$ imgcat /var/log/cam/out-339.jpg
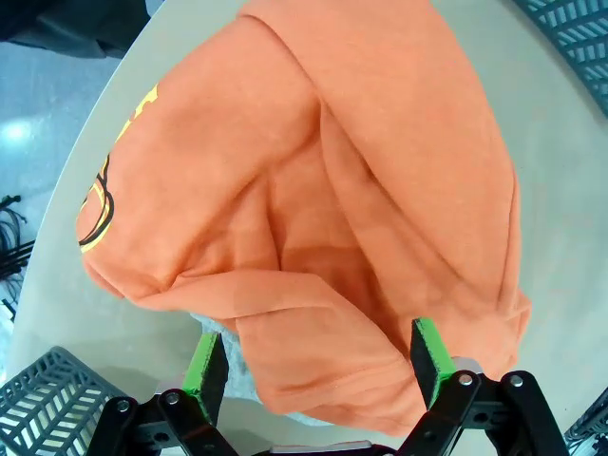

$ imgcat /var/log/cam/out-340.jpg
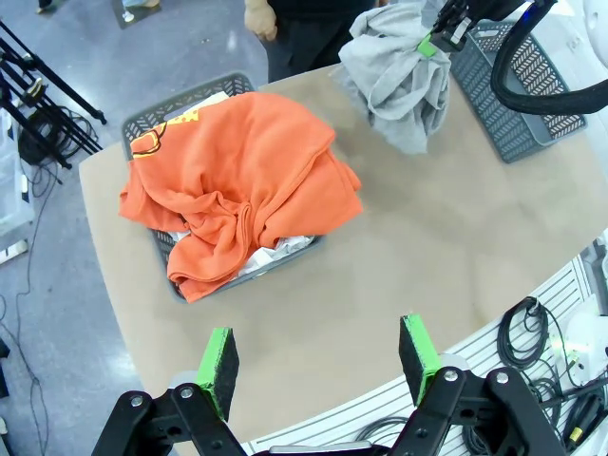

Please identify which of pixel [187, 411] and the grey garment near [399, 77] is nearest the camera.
Pixel [187, 411]
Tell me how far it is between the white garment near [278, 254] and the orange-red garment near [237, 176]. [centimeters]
11.5 cm
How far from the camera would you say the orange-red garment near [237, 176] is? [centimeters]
44.4 cm
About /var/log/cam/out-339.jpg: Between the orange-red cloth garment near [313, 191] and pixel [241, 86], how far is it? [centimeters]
6.0 cm
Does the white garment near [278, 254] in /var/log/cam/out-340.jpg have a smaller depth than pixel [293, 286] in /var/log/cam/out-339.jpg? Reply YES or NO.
NO
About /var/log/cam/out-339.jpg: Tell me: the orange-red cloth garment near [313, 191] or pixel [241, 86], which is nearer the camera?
Pixel [241, 86]
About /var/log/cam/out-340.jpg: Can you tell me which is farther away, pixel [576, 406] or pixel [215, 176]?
Pixel [576, 406]
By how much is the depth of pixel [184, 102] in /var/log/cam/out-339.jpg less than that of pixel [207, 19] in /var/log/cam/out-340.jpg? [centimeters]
153.8 cm
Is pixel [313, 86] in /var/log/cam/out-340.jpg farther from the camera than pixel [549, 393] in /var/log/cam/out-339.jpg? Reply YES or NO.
YES
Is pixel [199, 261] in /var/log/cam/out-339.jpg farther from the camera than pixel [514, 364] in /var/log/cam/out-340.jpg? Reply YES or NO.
NO
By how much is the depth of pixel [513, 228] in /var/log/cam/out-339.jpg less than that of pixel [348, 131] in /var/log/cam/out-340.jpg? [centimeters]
49.3 cm
